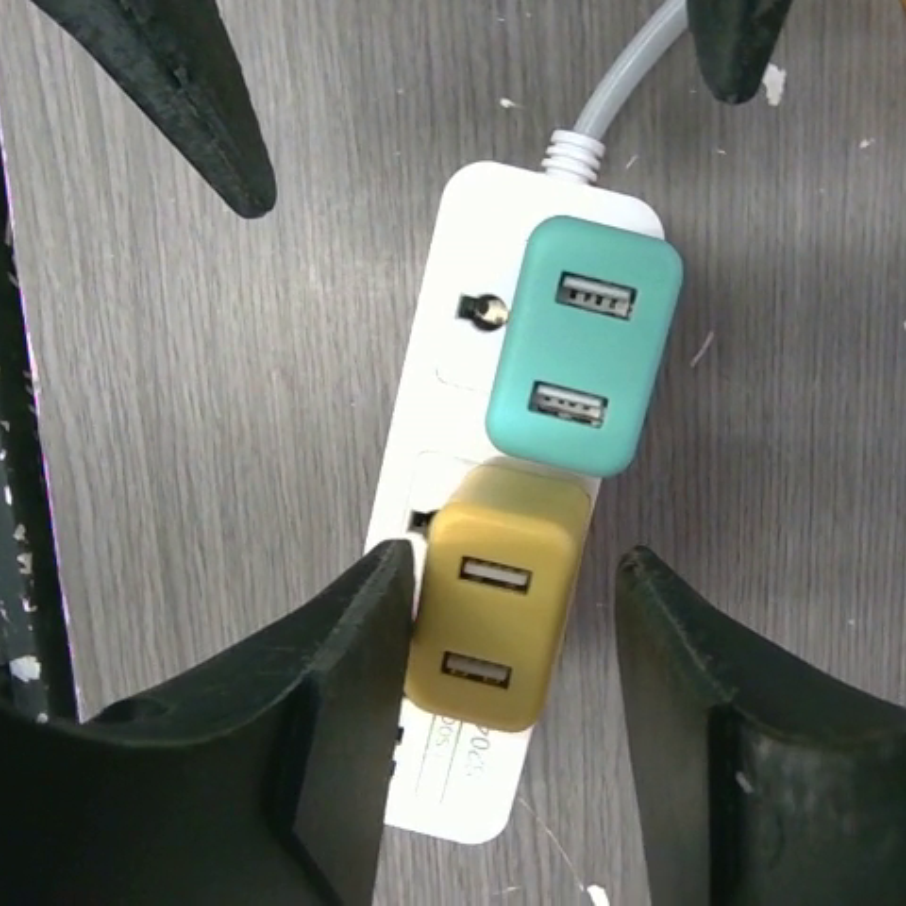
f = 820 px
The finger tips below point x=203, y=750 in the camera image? no
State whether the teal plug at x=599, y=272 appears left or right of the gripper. right
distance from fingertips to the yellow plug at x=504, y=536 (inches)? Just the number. 0.8
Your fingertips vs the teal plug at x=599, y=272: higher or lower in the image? lower
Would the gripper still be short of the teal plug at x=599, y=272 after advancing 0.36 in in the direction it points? yes
